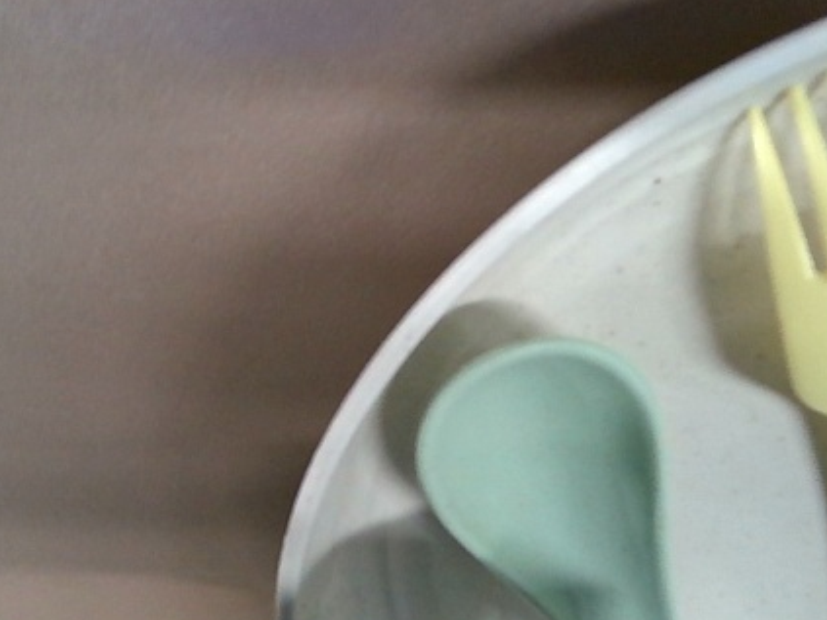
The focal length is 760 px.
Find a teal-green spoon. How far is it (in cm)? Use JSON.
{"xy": [560, 482], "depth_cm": 13.7}
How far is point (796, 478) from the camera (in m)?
0.148
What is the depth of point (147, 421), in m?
0.155
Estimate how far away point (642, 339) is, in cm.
13.4
